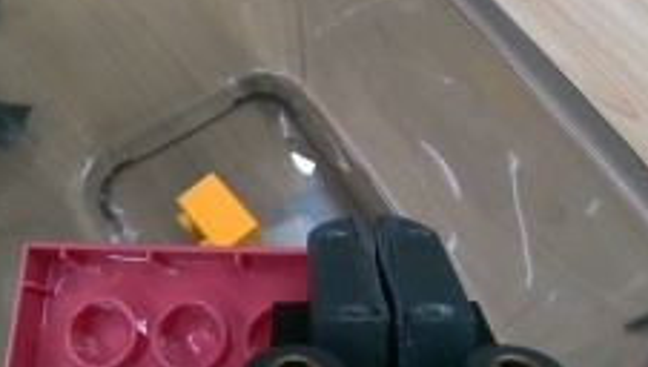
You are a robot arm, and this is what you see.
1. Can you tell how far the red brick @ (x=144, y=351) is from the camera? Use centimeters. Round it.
Approximately 11 centimeters.
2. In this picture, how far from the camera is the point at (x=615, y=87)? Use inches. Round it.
Roughly 12 inches from the viewpoint.
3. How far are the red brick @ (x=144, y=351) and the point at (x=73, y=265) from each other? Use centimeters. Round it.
I'd say 2 centimeters.
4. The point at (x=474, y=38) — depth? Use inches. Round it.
7 inches, roughly.
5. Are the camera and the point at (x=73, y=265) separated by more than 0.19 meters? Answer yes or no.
No
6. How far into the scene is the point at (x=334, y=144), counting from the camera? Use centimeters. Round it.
That's 30 centimeters.
